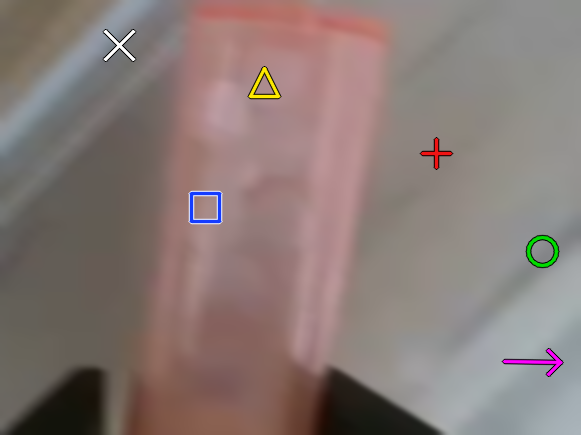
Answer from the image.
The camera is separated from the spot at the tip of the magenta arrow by thirteen centimetres.
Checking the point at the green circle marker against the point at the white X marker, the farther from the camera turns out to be the point at the green circle marker.
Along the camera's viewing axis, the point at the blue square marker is nine centimetres out.
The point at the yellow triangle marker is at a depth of nine centimetres.
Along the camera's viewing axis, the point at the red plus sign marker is twelve centimetres out.
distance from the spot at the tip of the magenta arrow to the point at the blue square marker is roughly seven centimetres
